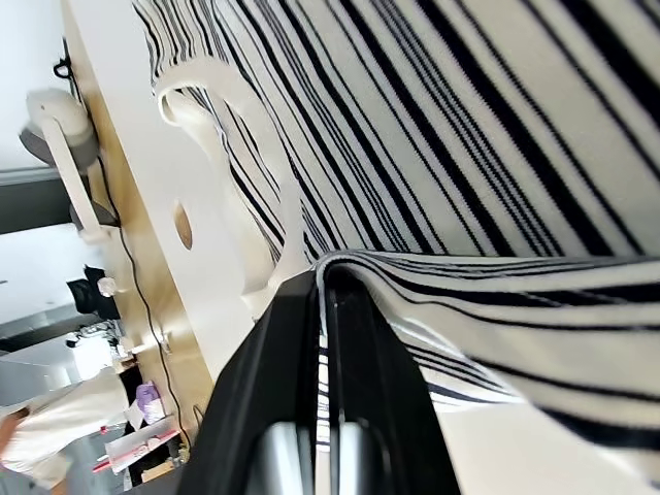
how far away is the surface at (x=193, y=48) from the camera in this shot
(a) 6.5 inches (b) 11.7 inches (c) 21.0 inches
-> (a) 6.5 inches
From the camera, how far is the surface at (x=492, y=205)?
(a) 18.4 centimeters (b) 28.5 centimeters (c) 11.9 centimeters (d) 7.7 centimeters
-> (d) 7.7 centimeters
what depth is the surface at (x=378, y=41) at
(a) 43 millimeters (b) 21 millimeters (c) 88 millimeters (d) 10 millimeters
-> (c) 88 millimeters
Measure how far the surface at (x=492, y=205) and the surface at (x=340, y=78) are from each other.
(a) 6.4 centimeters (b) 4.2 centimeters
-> (a) 6.4 centimeters
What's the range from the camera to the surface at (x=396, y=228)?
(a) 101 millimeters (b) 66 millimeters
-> (a) 101 millimeters
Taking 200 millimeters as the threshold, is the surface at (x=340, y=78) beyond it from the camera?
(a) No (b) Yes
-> (a) No
